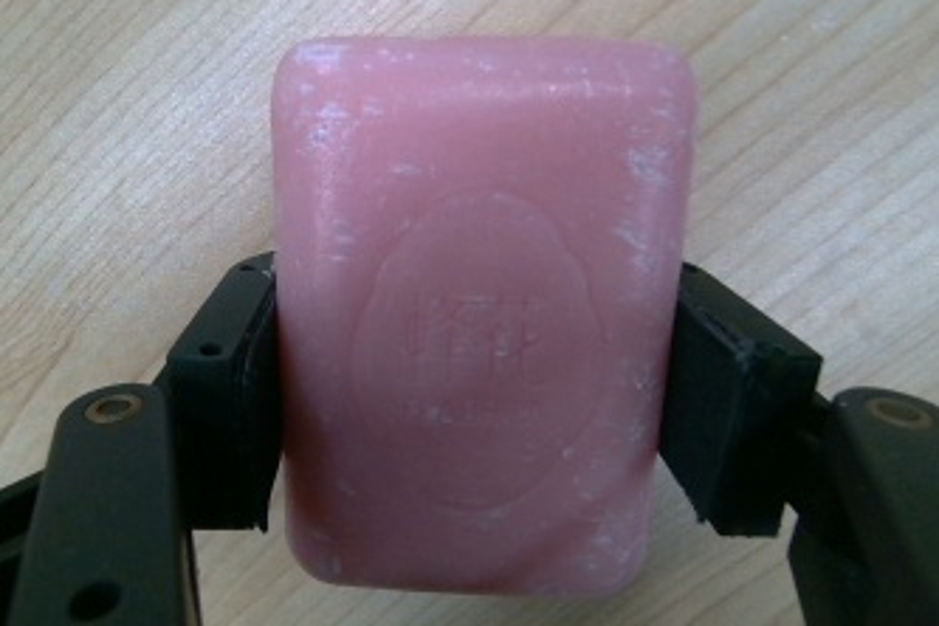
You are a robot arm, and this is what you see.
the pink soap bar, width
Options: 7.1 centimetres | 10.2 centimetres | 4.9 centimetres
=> 4.9 centimetres
